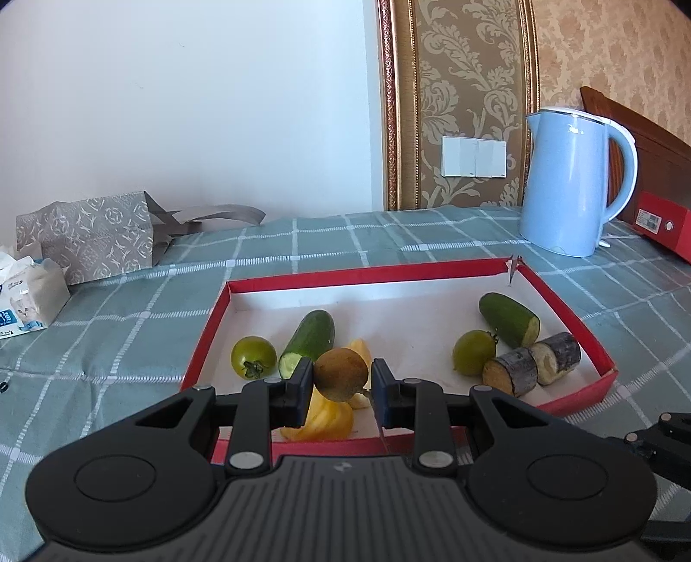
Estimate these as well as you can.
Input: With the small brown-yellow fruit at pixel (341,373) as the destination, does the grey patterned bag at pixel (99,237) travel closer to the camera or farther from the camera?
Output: closer
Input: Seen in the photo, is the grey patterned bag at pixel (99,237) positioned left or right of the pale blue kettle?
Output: left
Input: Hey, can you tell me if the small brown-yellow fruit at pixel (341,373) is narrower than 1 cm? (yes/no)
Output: no
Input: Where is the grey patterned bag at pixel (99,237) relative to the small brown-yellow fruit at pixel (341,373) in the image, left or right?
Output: left
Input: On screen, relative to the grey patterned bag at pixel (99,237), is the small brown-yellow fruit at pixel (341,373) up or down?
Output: down
